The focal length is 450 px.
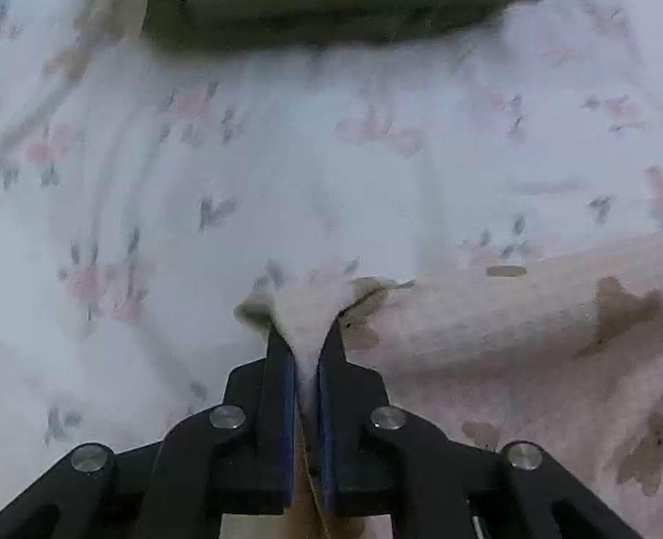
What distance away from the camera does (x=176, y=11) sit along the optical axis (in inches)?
9.01

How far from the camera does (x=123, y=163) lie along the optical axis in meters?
0.212

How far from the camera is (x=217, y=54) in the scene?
24.6 cm

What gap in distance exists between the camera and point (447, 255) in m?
0.205

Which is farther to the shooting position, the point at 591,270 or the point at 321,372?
the point at 591,270

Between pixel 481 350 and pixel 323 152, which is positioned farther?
pixel 323 152

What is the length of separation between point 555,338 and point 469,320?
3.6cm

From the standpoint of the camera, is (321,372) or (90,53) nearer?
(321,372)

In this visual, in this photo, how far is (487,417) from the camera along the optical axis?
155mm

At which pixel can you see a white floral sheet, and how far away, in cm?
(367, 130), 22.9 cm

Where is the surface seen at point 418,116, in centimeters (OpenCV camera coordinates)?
(4.9, -8.4, 23.5)

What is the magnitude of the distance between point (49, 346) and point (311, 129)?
0.560 ft

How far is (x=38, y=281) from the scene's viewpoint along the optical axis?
18.2 centimetres

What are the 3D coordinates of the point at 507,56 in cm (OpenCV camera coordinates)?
(12.2, -14.0, 26.1)

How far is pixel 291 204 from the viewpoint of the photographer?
0.211 metres

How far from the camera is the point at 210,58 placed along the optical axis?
244 mm

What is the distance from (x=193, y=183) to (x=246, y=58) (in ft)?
0.307

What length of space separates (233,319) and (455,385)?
96 mm
